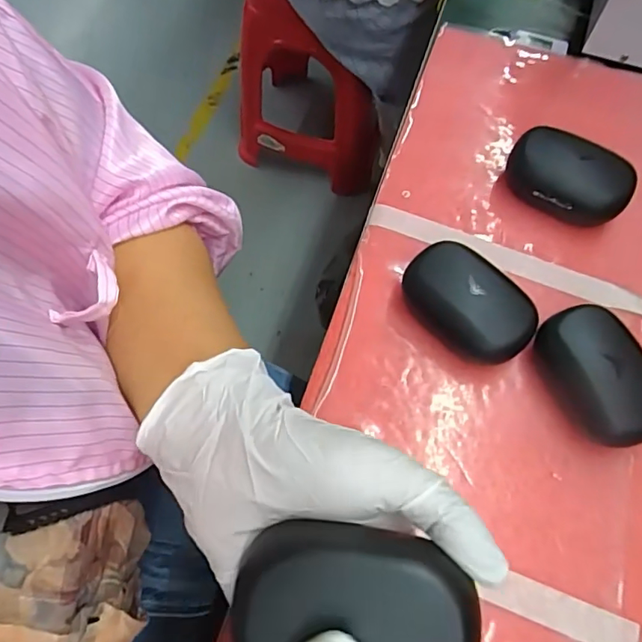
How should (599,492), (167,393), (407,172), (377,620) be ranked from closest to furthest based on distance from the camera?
1. (377,620)
2. (167,393)
3. (599,492)
4. (407,172)

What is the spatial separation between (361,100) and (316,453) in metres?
1.028

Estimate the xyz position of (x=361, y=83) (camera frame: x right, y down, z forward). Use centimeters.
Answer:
(8.1, -47.0, 103.7)

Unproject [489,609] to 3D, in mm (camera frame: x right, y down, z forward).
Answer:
(90, 154, 269)

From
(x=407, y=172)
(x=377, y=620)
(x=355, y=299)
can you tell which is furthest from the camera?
(x=407, y=172)

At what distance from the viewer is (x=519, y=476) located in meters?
0.302

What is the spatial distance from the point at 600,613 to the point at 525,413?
0.113 meters

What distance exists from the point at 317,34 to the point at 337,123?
8.46 inches

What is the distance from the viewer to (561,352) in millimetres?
304

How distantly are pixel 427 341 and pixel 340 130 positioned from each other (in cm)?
96.8

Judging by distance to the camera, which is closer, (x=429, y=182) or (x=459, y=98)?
(x=429, y=182)

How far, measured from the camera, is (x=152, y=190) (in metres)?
0.271

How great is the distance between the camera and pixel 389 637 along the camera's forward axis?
16.4 centimetres

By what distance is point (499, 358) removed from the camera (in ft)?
1.034

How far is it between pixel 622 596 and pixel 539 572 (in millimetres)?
45

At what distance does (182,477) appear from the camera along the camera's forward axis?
0.669ft

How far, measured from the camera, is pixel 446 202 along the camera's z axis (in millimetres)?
386

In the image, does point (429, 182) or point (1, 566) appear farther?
point (429, 182)

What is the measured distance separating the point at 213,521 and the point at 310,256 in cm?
121.2

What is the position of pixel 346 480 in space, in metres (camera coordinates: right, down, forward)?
(0.009, 0.058, 0.184)

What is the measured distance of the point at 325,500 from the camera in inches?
7.28

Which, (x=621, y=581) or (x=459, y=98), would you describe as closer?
(x=621, y=581)

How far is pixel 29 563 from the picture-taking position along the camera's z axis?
17.5cm
